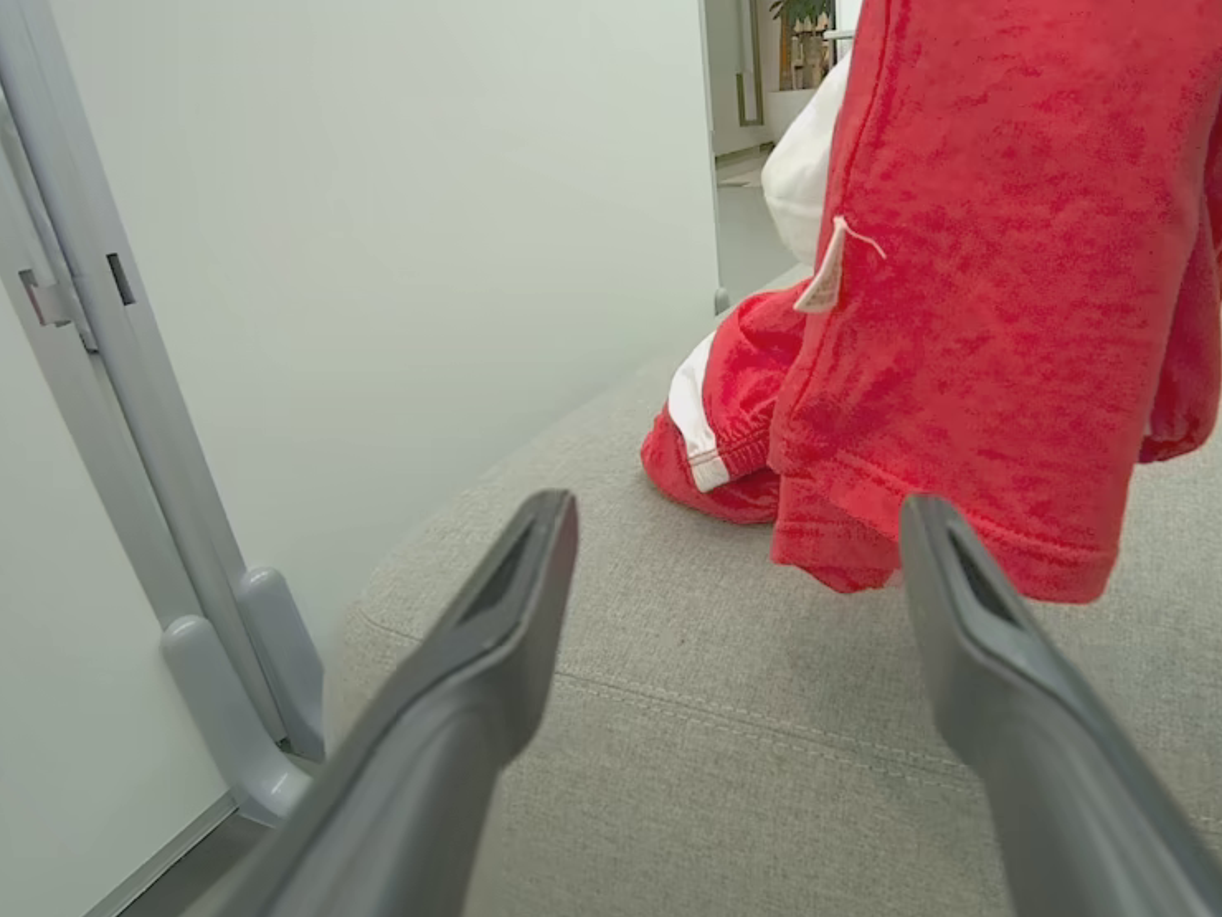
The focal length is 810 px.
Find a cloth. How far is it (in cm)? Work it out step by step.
Position in the image: (981, 365)
Endpoints: (835, 135), (1217, 315)
Apparent size = sqrt((1217 - 835)**2 + (315 - 135)**2) = 422 px
Actual size ~ 11.3 cm
Depth = focal length * actual size / apparent size = 810 * 11.3 / 422 = 21.7 cm
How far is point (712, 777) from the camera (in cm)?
33.3
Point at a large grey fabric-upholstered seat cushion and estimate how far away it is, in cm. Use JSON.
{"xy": [738, 899], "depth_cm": 32.9}
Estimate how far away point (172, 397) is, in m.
0.580
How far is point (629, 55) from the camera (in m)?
1.070
